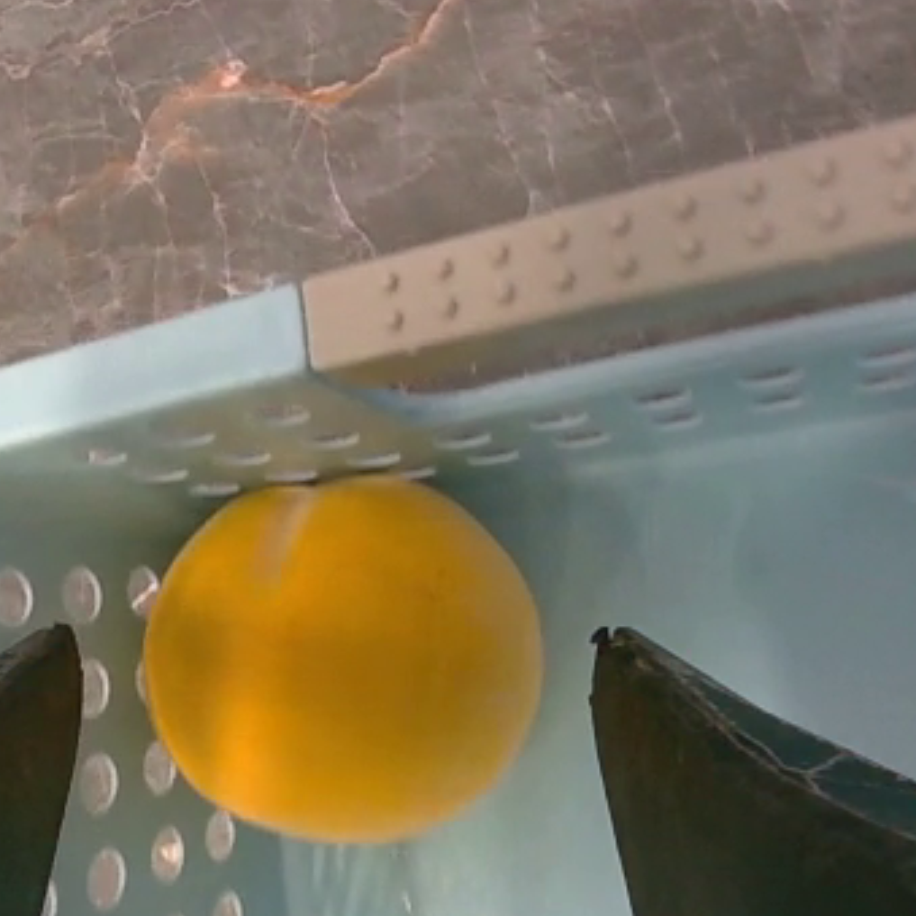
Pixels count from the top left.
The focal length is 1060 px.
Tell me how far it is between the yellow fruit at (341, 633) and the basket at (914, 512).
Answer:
9.3 centimetres
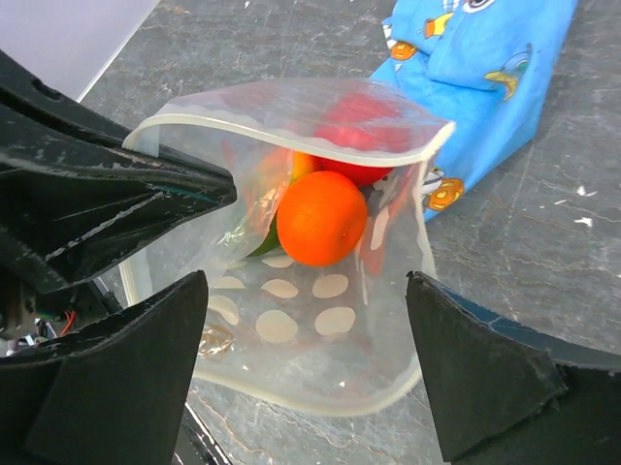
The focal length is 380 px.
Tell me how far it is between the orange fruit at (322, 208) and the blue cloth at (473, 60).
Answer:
18.6 centimetres
